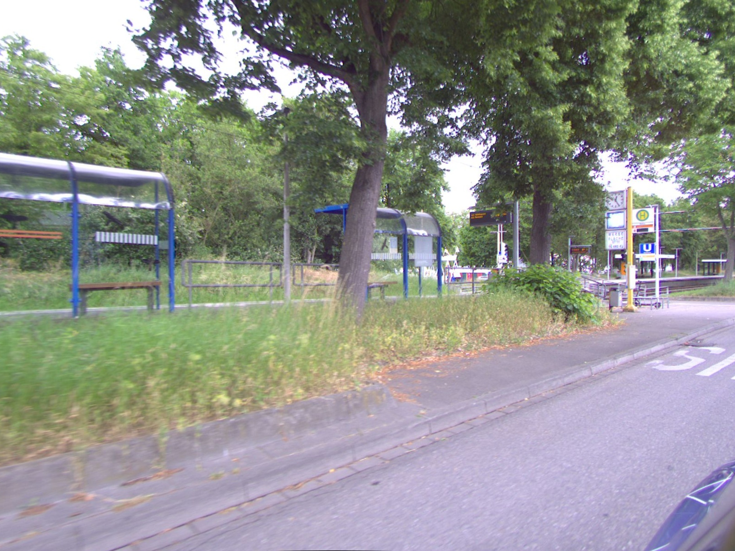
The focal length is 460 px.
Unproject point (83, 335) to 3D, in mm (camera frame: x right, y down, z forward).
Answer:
(-2683, 551, 4142)

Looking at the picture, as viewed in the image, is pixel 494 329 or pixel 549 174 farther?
pixel 549 174

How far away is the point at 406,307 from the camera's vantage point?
9.00 metres

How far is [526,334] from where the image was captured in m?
9.59

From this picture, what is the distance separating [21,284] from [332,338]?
546 inches

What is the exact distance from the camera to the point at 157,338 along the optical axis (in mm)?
4282

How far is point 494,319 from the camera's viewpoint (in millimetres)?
9477

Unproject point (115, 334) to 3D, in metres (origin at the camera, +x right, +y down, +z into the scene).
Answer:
(-2.25, 0.51, 3.94)

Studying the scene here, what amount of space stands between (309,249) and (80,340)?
22027 mm

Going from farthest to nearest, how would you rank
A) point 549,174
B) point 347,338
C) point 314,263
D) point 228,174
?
point 228,174 → point 549,174 → point 314,263 → point 347,338

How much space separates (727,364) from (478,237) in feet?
129

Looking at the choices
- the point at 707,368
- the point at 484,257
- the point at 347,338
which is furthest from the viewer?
the point at 484,257

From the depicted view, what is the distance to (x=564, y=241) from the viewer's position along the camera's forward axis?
165 ft

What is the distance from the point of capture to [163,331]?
170 inches

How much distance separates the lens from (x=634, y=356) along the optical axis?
28.0 feet

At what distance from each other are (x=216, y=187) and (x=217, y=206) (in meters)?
1.06

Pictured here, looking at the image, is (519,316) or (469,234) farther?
(469,234)

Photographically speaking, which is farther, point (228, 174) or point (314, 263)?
point (228, 174)

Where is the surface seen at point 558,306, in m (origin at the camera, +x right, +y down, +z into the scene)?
(4.66, 0.74, 11.54)

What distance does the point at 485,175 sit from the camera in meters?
12.8

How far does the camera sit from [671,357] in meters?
8.74

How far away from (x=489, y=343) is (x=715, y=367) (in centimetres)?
343

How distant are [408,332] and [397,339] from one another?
70 centimetres
